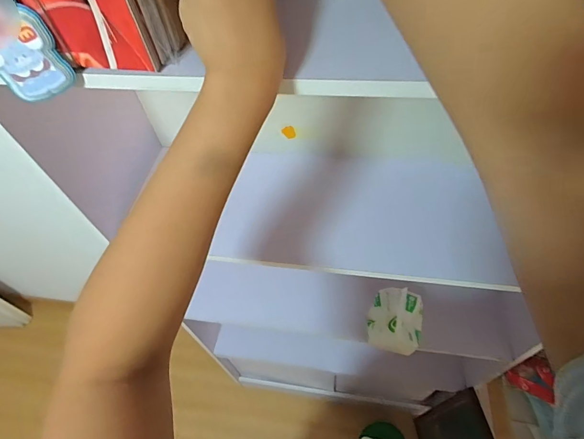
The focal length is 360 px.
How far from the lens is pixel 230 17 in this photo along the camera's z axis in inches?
10.33

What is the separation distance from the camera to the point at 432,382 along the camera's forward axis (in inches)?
42.50

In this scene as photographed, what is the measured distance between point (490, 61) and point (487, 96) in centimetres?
1.7

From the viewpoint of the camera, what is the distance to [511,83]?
18.1 cm

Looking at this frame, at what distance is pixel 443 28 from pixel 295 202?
0.532 meters

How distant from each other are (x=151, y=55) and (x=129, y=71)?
34 millimetres

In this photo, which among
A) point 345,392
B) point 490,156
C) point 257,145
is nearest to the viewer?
point 490,156

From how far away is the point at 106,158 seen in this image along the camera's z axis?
1.744ft

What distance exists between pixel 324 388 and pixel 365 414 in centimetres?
30.3

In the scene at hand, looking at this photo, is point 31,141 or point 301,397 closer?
point 31,141

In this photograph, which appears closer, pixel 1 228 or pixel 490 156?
pixel 490 156

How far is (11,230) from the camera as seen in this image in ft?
7.410

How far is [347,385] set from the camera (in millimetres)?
1376

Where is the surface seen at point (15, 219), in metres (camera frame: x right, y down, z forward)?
(-1.688, -0.001, 2.224)

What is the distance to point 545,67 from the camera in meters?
0.170

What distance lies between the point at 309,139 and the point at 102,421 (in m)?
0.527

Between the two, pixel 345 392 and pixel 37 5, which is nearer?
pixel 37 5

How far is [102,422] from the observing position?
23.8 cm

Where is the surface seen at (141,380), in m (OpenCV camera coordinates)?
(-0.105, 0.112, 0.254)

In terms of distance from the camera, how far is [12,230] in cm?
226.1

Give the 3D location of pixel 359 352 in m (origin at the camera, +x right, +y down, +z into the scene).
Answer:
(0.218, 0.429, 1.173)

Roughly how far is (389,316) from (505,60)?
68.0cm

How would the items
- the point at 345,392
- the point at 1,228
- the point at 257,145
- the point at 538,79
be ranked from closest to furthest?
the point at 538,79
the point at 257,145
the point at 345,392
the point at 1,228
